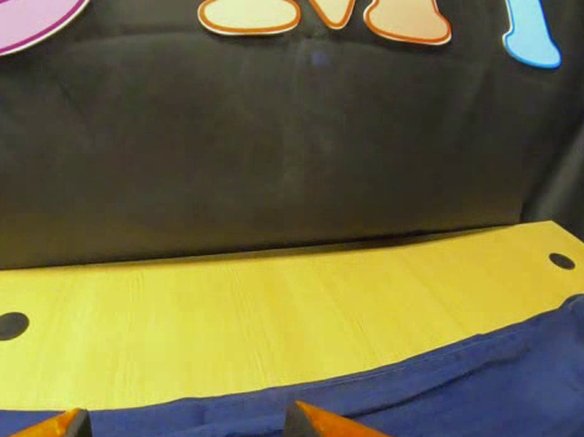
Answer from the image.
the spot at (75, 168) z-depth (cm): 39.5
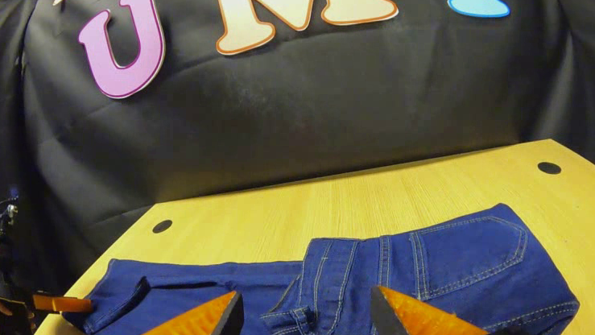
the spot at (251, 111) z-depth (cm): 54.3
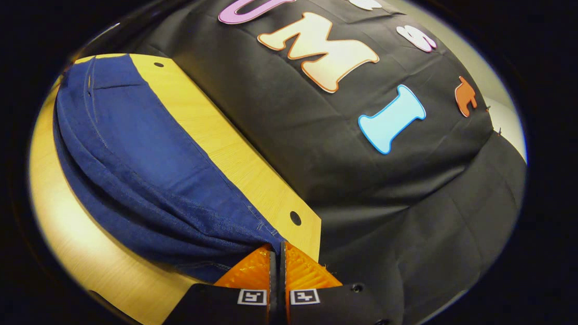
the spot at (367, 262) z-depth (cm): 58.3
